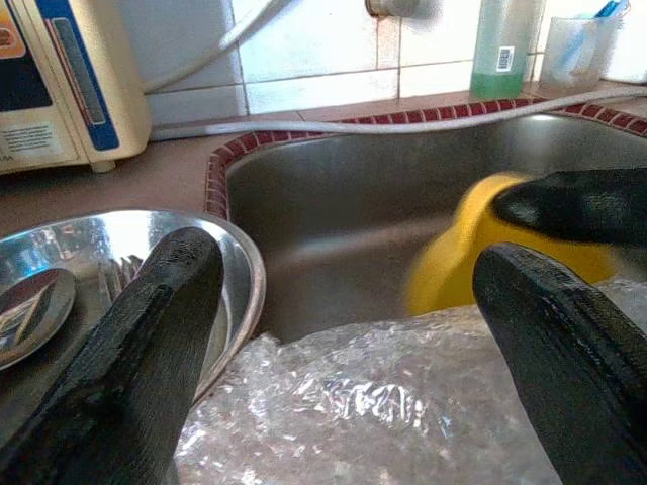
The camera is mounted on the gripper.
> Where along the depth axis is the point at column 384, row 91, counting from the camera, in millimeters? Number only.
512
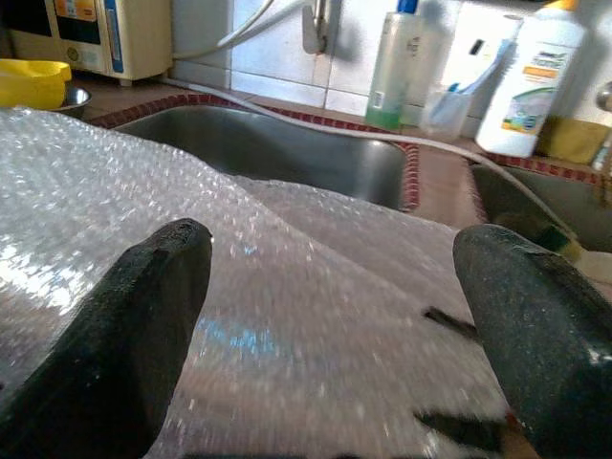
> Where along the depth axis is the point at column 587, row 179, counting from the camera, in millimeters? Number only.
580
